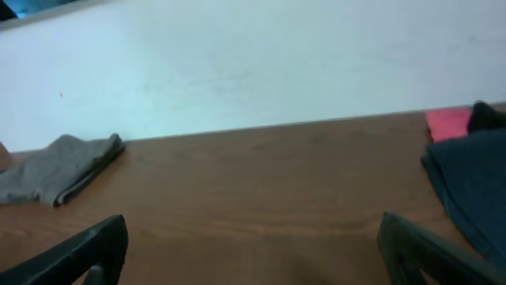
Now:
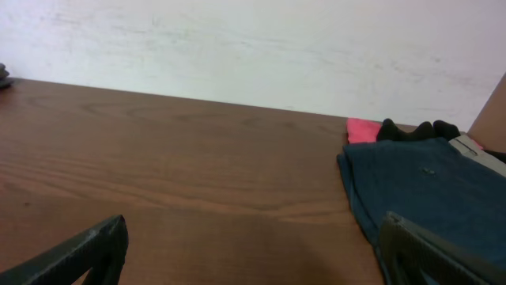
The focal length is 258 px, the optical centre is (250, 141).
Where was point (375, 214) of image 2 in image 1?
[479, 220]
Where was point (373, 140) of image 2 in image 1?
[463, 132]
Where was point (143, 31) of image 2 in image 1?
[210, 79]
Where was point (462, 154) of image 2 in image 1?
out of view
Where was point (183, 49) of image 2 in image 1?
[246, 85]
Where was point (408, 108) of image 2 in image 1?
[504, 82]
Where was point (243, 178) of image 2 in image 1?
[325, 198]
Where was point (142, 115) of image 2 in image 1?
[223, 152]
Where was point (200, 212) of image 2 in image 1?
[291, 237]
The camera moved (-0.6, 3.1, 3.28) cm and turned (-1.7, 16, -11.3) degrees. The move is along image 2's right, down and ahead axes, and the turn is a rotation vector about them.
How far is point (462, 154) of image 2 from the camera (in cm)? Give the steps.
In image 1: out of view, so can't triangulate
Depth by eye ≈ 42.9 cm
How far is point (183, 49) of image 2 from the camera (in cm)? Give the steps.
In image 1: (246, 85)
Lens distortion: small
Corrected for the turn = (246, 85) rotated by (1.7, -16, 11.3) degrees = (185, 68)
Parallax in y = 68 - 49 = 19 px
Pixels from centre = 68 - 141 = -73 px
Depth = (focal length × move down - pixels from centre × move ahead) / parallax = (258 × 3.1 - (-73) × 3.28) / 19 = (799.8 - (-239.44)) / 19 = 1039.24 / 19 = 54.7 cm
